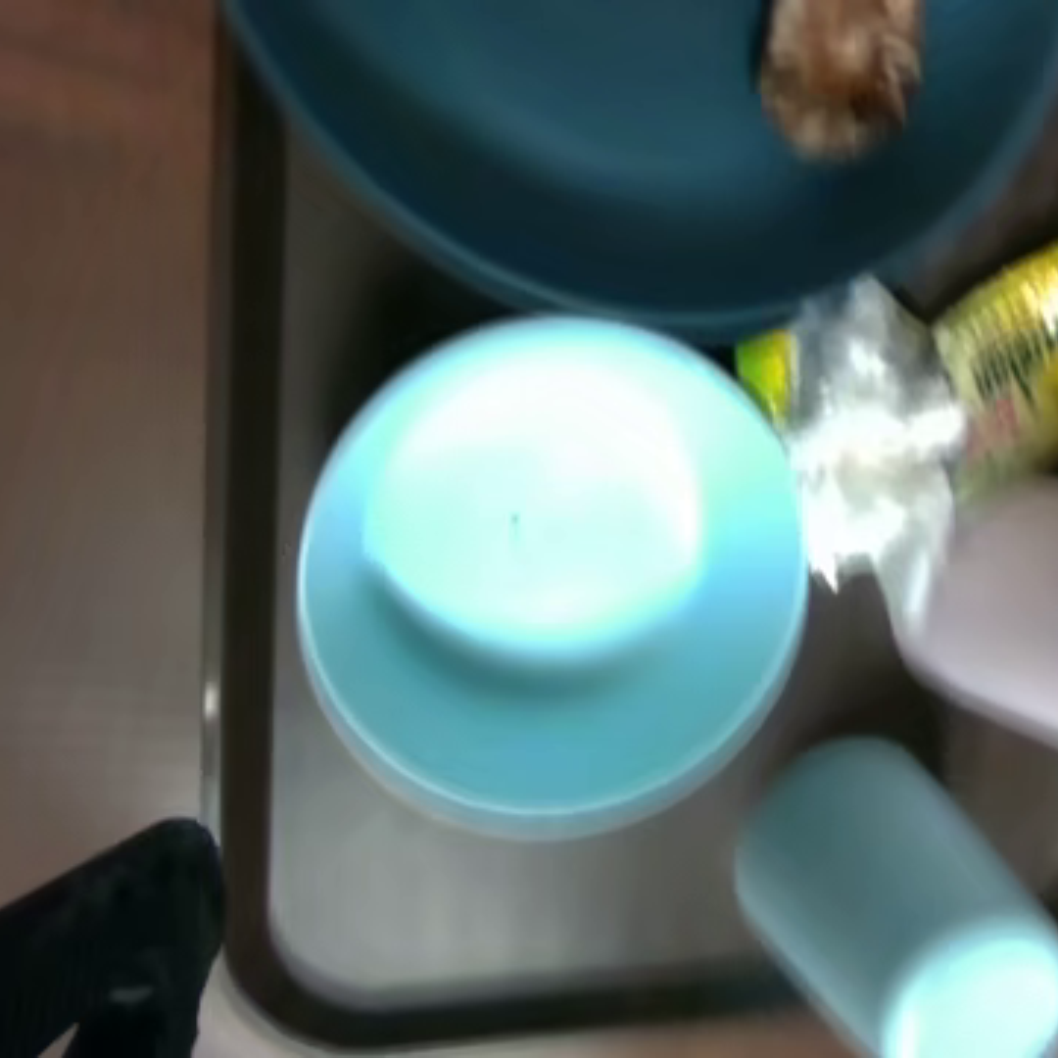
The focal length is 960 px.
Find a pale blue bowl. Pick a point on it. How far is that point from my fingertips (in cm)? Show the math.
Where the fingertips would meet: at (665, 869), depth ≈ 9.5 cm
Pale blue bowl: at (545, 715), depth ≈ 25.3 cm
Ahead = object depth - fingertip depth = 25.3 - 9.5 = 15.8 cm
Right of the fingertips ≈ -3.4 cm
Down from the fingertips ≈ 1.5 cm
Total distance = √(ahead² + right² + down²) = √(15.8² + (-3.4)² + 1.5²) = 16.2 cm
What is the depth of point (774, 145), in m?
0.253
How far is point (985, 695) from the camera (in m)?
0.273
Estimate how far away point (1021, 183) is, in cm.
28.3
